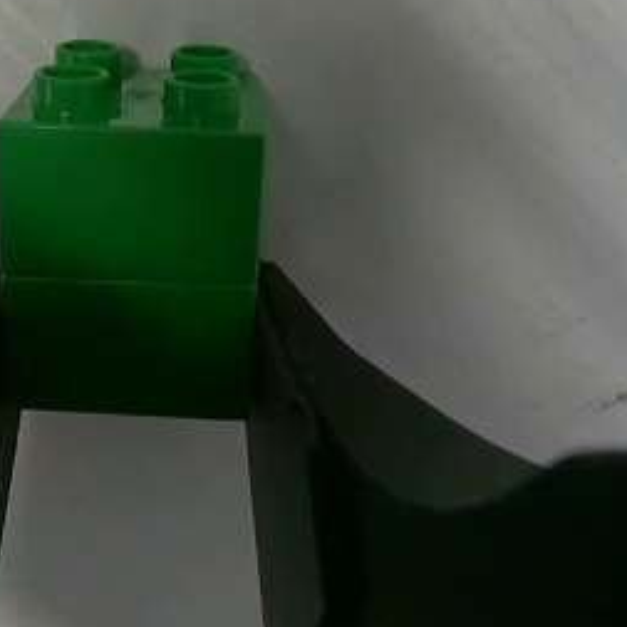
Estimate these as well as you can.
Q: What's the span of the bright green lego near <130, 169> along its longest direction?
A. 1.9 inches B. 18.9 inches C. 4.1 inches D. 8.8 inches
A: A.
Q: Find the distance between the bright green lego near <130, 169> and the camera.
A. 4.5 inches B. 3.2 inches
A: A.
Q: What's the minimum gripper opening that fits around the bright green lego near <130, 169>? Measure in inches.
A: 1.2 inches.
